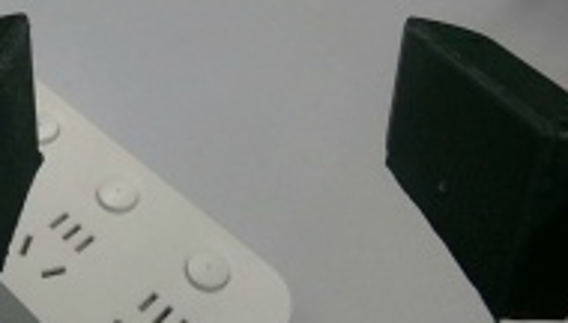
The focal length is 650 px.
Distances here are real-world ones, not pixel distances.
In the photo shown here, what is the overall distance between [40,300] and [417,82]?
0.147 metres

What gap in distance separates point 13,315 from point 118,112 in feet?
0.368

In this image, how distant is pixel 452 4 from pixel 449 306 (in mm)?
202

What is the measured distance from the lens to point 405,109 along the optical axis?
4.38 inches

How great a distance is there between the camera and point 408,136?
0.111 m

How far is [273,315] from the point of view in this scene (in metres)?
0.219

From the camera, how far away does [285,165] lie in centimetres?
29.8

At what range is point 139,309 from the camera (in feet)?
0.682

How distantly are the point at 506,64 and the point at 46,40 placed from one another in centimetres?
26.8

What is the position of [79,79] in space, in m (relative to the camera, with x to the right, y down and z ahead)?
(-0.099, -0.039, 0.301)

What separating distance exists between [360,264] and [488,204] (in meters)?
0.187

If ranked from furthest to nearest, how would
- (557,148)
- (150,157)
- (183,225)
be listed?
(150,157), (183,225), (557,148)

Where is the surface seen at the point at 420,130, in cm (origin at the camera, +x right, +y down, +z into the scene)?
(2.1, -0.5, 10.7)

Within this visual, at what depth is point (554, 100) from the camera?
0.287 ft

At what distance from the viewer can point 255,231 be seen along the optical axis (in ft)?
0.895

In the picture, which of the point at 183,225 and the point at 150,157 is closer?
the point at 183,225

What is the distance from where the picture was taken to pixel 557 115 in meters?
0.084

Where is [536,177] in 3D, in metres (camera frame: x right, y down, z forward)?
(0.029, 0.002, 0.083)

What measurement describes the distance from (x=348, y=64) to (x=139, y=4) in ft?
0.384

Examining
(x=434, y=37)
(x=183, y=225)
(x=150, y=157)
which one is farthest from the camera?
(x=150, y=157)

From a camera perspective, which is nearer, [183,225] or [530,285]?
[530,285]

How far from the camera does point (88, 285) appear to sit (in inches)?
8.19
